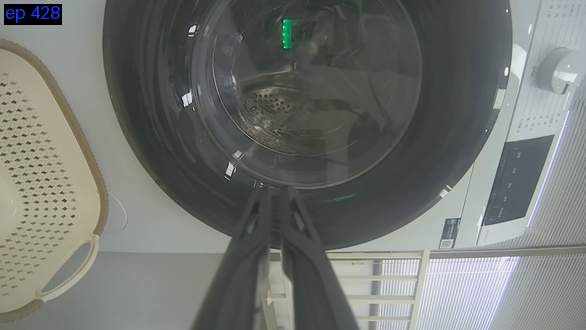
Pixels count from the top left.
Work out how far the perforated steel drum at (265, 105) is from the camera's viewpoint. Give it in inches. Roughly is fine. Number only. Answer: 18
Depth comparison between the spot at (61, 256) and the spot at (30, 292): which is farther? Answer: spot at (61, 256)
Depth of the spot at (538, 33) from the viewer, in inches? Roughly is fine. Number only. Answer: 15
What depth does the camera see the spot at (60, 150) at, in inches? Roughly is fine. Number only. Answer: 17
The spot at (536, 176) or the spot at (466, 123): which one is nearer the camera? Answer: spot at (466, 123)
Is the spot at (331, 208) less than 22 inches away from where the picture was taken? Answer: yep
